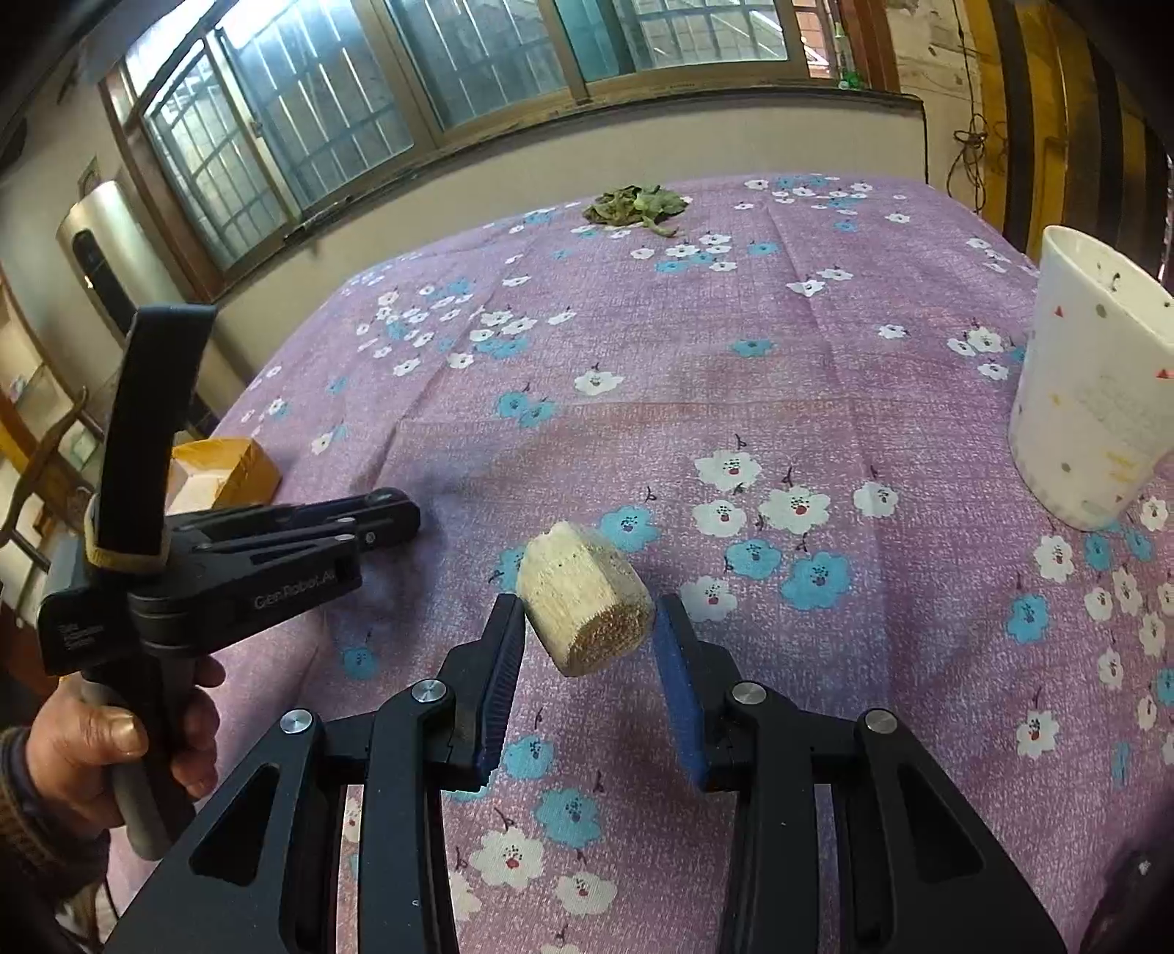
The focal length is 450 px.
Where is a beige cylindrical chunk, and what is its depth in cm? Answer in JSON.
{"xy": [588, 607], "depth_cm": 10.5}
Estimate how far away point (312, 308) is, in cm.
138.5
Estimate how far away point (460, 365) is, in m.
0.302
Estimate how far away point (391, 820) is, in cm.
4.7
